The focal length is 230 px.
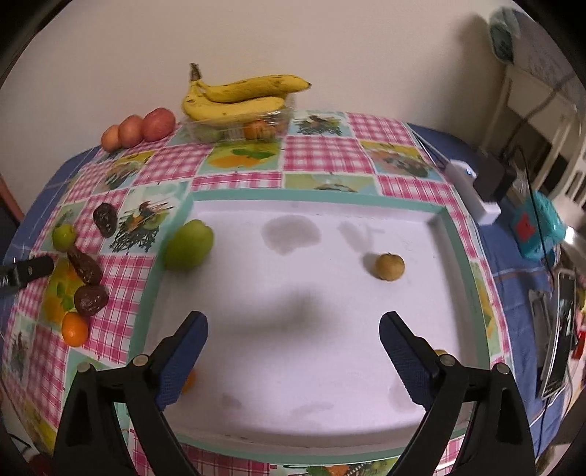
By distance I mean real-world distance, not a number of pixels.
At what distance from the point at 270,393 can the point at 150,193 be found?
291mm

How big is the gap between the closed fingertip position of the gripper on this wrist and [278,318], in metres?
0.050

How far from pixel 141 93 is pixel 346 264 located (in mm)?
585

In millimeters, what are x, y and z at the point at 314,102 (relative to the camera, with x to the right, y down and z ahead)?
(47, -312, 395)

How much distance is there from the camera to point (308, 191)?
21.7cm

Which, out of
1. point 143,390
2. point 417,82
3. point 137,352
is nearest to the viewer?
point 143,390

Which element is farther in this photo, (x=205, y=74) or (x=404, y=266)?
(x=205, y=74)

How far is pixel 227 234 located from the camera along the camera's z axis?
22.2 cm

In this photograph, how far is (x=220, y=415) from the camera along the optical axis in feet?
0.427

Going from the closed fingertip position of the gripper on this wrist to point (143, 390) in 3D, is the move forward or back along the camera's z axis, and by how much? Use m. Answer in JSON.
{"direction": "back", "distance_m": 0.079}

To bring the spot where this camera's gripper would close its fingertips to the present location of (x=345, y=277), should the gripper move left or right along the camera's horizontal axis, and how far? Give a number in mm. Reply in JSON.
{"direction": "right", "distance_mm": 46}

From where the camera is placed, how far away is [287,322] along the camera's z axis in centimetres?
17.3

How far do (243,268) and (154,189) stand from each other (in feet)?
0.648

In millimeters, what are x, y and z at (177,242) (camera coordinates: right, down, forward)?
(-99, -8, 177)

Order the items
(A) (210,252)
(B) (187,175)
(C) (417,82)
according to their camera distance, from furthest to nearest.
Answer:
(C) (417,82) > (B) (187,175) > (A) (210,252)

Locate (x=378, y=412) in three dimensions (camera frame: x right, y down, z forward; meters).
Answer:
(0.065, 0.122, 0.129)

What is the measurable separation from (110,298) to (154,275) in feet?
0.281

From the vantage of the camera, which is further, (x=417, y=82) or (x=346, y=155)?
(x=417, y=82)

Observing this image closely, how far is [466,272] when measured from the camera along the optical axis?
168 millimetres

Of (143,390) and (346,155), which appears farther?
(346,155)

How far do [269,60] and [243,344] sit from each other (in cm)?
47.5

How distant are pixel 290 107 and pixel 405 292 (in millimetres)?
298

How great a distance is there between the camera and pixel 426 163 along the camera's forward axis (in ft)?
0.994

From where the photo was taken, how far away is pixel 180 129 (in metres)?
0.394

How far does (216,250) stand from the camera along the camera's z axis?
0.692 feet

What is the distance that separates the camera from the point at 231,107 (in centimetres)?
28.1

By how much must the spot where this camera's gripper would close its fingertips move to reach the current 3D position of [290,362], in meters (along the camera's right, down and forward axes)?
(-0.002, 0.047, 0.026)
